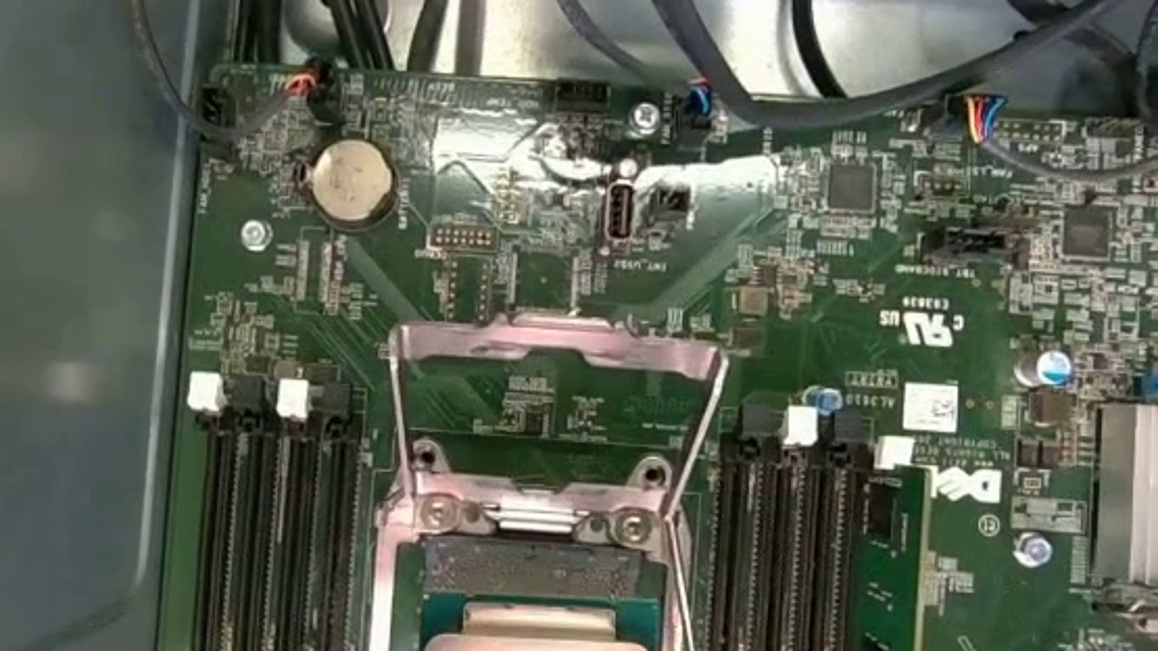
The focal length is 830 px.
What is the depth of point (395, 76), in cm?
20.7
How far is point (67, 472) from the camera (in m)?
0.162
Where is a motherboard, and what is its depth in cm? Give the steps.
Position in the image: (923, 314)
Opposite edges: (176, 442), (1096, 464)
Size in pixels = sqrt((1096 - 176)^2 + (464 - 442)^2) = 920 px
True size ≈ 22.4 cm
Distance from the camera = focal length * true size / size in pixels = 830 * 22.4 / 920 = 20.2 cm
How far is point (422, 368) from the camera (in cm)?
20.4
